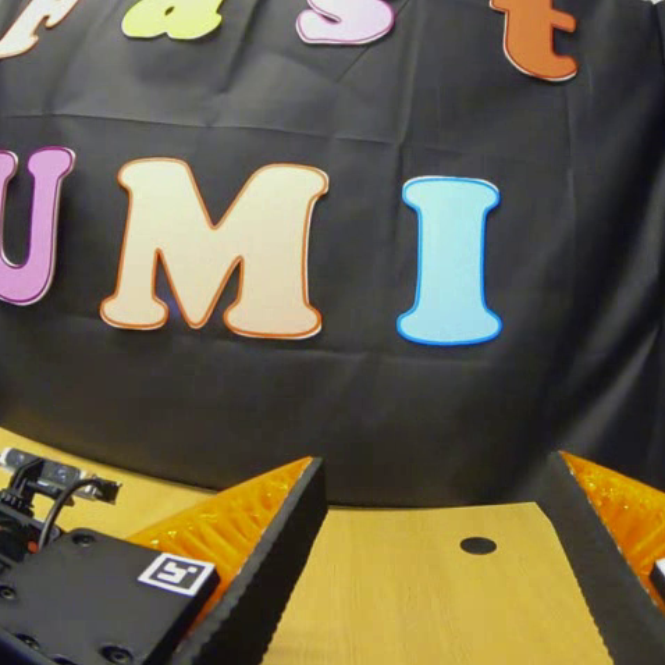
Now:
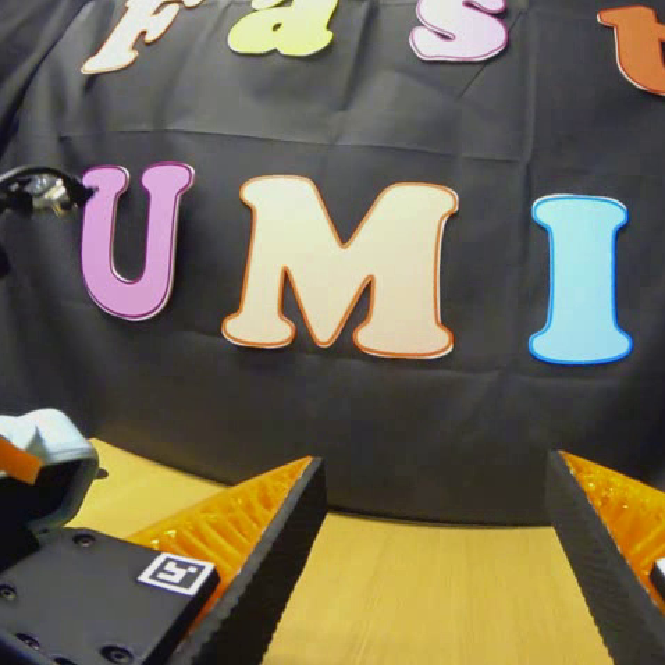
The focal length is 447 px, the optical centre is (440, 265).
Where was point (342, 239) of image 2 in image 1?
[213, 221]
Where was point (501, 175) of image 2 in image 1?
[374, 157]
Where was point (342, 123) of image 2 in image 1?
[221, 105]
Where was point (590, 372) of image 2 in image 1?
[459, 353]
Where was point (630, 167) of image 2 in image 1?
[507, 150]
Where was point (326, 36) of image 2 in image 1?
[214, 20]
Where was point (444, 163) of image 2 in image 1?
[318, 145]
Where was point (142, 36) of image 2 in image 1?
[44, 21]
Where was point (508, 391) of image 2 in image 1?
[378, 372]
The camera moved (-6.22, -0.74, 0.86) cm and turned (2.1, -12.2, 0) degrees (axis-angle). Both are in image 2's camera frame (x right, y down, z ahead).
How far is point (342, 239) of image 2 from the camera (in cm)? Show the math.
Match in image 1: (213, 221)
Lens distortion: too large to triangulate
Depth ≈ 71.8 cm
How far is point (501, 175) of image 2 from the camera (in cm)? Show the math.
Match in image 1: (374, 157)
Lens distortion: too large to triangulate
Depth ≈ 75.4 cm
